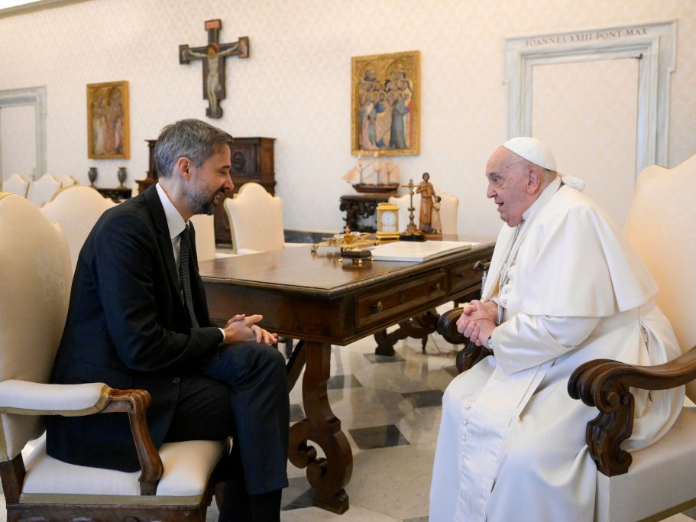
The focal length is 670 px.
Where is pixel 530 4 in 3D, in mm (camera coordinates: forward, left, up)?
(8327, -2272, 3194)

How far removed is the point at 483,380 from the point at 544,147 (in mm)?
847

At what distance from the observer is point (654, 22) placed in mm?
7658

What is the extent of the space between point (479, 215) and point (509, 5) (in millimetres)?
2695

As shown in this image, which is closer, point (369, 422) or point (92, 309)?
point (92, 309)

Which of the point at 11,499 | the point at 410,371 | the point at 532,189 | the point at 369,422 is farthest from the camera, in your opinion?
the point at 410,371

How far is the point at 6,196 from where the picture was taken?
207 cm

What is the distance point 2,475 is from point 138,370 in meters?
0.45

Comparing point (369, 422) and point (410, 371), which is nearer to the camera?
point (369, 422)

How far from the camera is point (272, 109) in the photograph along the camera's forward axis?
10.4m

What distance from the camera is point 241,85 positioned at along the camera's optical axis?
10.7 m

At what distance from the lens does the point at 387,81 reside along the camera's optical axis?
9346 millimetres

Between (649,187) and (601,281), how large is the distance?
0.81 m

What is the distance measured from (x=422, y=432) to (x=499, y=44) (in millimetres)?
6355

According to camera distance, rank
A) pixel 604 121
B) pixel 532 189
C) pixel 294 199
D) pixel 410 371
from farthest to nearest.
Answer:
pixel 294 199
pixel 604 121
pixel 410 371
pixel 532 189

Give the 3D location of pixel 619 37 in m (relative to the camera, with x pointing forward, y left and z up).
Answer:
(7.84, -3.18, 2.63)

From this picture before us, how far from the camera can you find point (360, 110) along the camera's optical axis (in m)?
9.57

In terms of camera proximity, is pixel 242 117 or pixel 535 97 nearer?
pixel 535 97

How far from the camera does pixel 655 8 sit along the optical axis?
25.1 feet

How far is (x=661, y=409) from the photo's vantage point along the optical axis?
209 cm

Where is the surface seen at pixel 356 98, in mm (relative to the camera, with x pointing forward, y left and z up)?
(9554, -120, 2306)

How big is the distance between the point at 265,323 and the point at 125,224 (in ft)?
3.21

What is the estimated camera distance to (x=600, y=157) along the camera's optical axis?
26.8 ft
